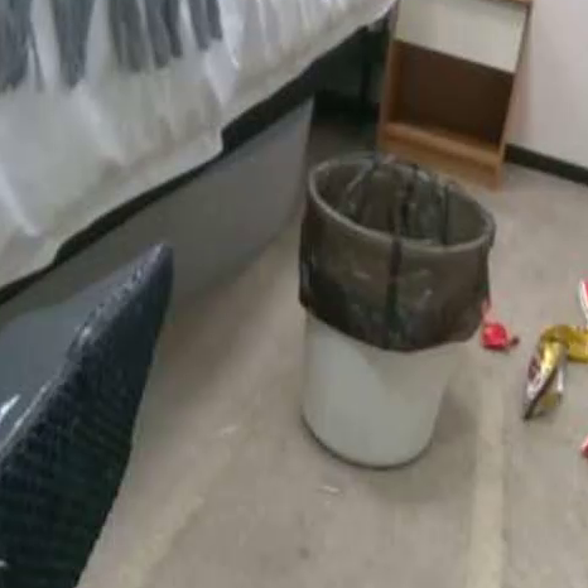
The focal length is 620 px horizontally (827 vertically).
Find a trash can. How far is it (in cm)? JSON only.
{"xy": [396, 242], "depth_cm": 69.7}
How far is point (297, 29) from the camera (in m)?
1.073
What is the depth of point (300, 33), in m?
1.102
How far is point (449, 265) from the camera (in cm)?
72.6
